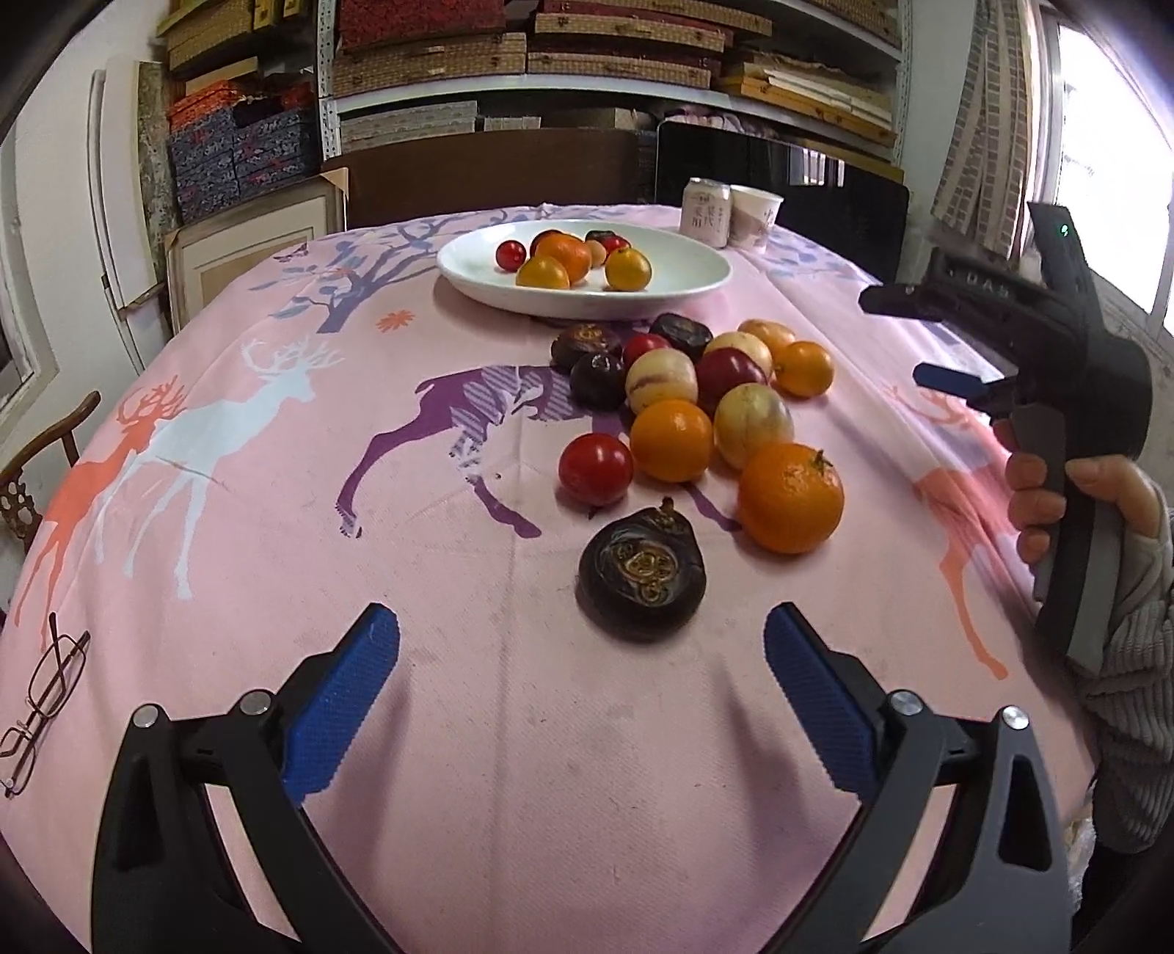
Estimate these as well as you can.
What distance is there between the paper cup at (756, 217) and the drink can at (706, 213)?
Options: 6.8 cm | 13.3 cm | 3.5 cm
6.8 cm
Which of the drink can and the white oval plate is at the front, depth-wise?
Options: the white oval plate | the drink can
the white oval plate
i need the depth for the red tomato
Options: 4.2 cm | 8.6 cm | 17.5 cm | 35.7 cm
17.5 cm
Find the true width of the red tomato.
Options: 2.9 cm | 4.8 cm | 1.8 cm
2.9 cm
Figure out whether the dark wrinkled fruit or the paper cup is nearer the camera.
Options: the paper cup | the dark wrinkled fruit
the dark wrinkled fruit
